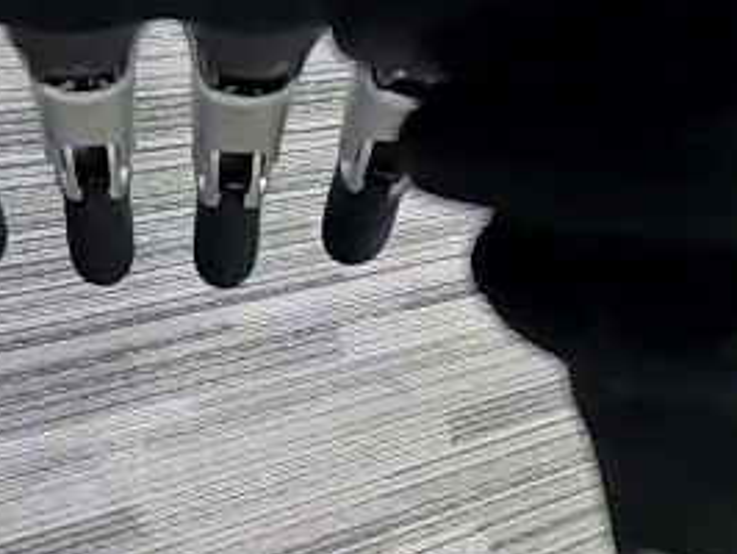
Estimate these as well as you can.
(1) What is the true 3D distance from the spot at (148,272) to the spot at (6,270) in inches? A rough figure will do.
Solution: 4 inches
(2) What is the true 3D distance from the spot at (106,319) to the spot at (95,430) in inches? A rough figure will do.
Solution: 3 inches
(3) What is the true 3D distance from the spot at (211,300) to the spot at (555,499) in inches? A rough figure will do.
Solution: 16 inches
